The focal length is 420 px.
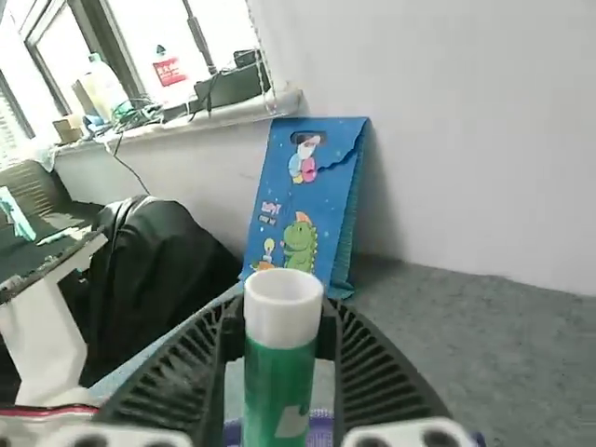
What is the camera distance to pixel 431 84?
0.46m

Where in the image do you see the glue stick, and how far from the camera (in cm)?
[280, 372], 11.3 cm

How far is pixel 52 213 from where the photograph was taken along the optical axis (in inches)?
71.48

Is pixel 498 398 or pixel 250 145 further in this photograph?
pixel 250 145

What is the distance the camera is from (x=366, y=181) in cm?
58.5

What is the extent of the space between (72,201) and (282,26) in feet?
5.61

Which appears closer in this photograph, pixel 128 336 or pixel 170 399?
pixel 170 399

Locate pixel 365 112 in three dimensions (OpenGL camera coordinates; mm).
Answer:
(75, 142, -535)

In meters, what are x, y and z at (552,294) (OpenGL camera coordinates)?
(0.262, -0.075, -0.449)

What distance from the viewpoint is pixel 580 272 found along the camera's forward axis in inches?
16.89

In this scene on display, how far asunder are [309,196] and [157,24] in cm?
65.1

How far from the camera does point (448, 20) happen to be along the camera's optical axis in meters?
0.41

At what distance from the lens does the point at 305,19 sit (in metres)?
0.54

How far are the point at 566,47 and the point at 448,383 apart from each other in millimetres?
313

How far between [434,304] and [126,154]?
991 millimetres

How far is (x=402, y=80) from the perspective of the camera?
1.573 ft

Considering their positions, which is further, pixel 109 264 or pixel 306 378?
pixel 109 264

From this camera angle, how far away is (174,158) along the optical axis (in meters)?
0.98
